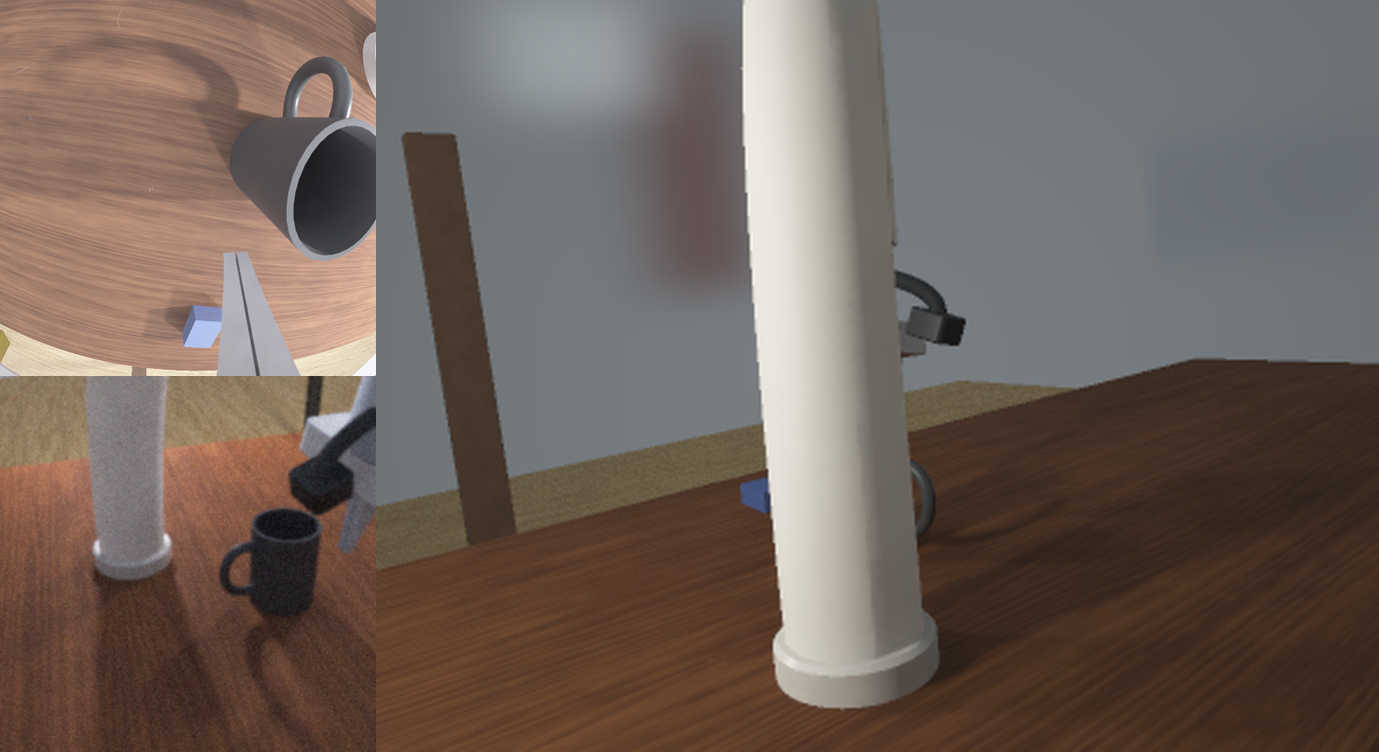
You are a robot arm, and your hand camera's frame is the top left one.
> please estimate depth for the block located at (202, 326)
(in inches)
Roughly 7.0 inches.
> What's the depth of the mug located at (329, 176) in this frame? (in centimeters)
The mug located at (329, 176) sits about 12.5 centimeters away.
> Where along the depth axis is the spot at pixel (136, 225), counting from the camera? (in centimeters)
I'd say 16.5 centimeters.
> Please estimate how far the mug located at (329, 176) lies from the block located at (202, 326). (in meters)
Straight line: 0.173 meters.
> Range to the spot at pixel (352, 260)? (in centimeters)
Around 19.9 centimeters.
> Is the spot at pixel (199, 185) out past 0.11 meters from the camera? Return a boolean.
True
